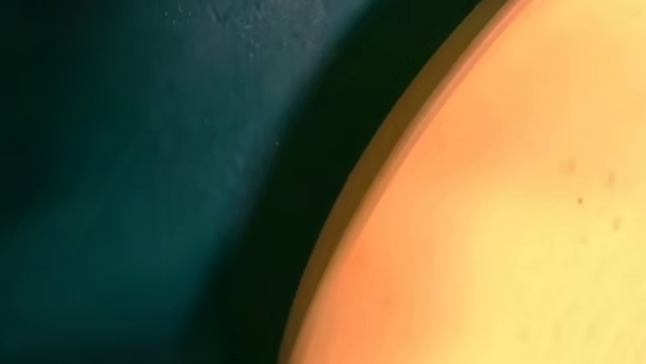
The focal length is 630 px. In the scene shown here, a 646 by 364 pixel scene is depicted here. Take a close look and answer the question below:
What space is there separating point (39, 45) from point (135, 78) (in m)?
0.011

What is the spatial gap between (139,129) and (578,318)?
0.083 meters

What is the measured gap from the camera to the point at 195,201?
8.4 centimetres

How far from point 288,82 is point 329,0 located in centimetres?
1.1

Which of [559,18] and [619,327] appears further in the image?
[619,327]

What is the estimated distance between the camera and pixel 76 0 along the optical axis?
0.235 feet

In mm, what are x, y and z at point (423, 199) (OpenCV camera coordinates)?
(15, 3, 96)

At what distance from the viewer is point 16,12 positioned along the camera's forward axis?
0.070 metres

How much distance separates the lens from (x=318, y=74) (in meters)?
0.085

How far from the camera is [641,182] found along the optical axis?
0.359ft

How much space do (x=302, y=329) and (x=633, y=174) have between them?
0.060 m

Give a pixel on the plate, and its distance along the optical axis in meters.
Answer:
[578, 261], 0.110 meters

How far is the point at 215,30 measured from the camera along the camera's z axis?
0.078m

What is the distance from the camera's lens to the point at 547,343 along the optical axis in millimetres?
113

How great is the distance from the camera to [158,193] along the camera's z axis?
8.2 cm

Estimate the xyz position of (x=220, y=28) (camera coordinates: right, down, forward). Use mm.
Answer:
(-13, -19, 78)

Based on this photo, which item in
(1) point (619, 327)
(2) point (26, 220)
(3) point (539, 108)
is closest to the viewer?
(2) point (26, 220)

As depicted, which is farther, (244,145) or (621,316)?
(621,316)
